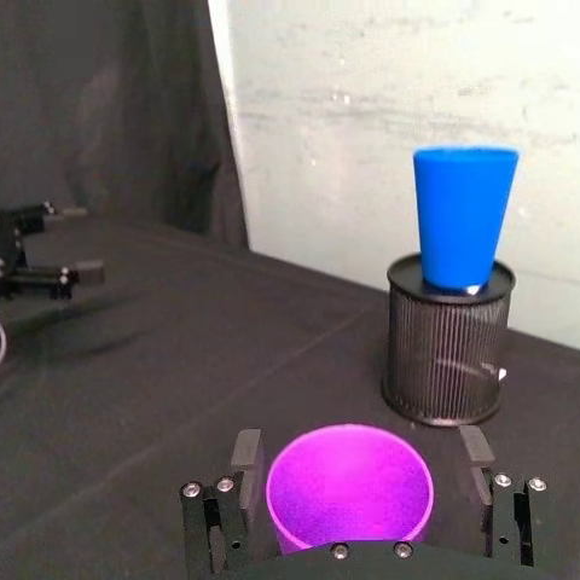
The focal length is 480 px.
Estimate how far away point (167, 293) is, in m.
0.546
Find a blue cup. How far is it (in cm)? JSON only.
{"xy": [463, 181], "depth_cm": 26.9}
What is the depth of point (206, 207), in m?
1.007
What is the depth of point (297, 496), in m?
0.208
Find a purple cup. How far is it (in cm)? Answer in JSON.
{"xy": [347, 482], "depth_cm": 22.0}
